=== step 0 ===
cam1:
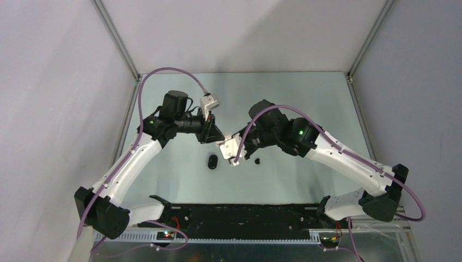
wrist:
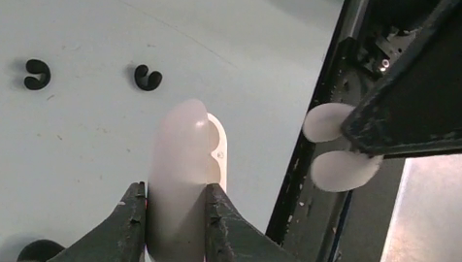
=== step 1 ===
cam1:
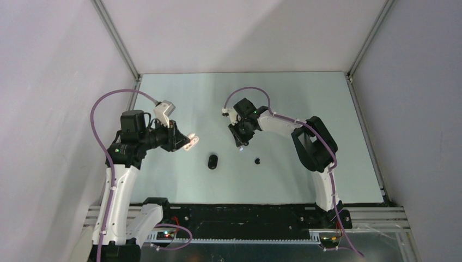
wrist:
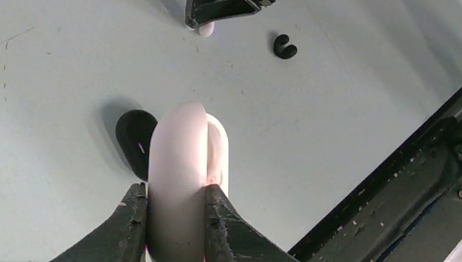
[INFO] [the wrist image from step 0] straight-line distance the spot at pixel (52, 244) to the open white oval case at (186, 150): 24.2 cm
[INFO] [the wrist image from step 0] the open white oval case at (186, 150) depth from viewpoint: 13.7 cm
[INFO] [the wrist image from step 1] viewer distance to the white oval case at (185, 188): 13.3 cm
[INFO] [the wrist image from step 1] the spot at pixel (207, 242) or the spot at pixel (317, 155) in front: the spot at pixel (207, 242)
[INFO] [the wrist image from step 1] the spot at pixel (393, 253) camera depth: 48.3 cm
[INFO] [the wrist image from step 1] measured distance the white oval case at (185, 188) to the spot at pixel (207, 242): 1.9 cm
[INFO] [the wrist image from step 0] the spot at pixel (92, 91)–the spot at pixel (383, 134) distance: 30.8 cm
